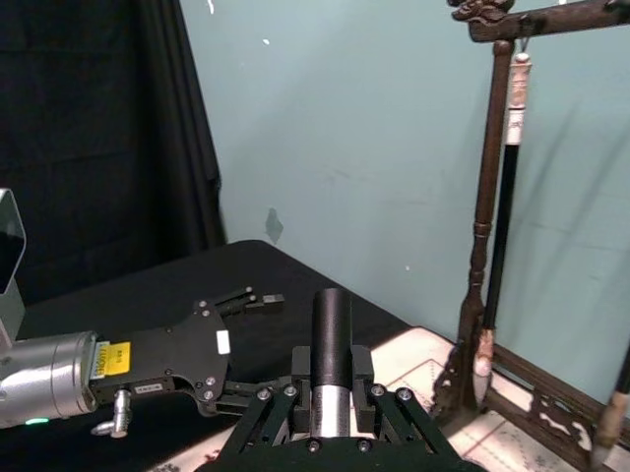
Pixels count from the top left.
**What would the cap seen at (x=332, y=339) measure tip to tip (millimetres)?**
40 mm.

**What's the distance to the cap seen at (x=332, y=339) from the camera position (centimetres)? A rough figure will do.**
16 cm.

